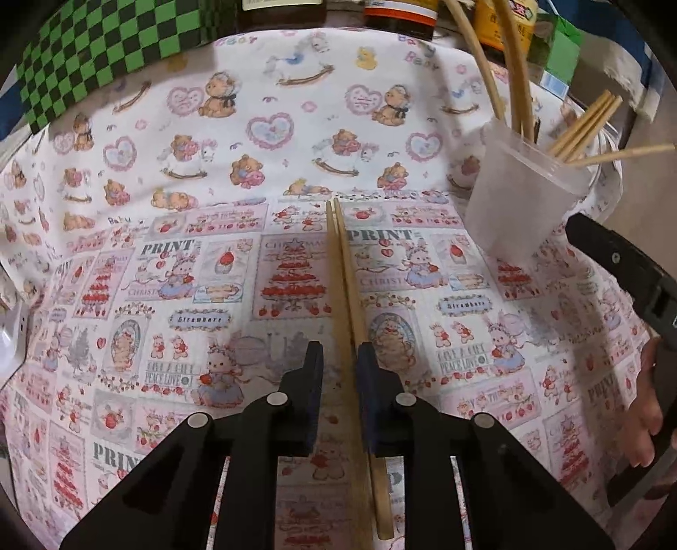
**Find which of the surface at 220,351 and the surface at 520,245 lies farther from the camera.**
the surface at 520,245

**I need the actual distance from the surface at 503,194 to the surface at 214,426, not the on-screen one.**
21 centimeters

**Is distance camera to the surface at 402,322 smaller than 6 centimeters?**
no

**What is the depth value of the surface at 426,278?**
17 centimeters

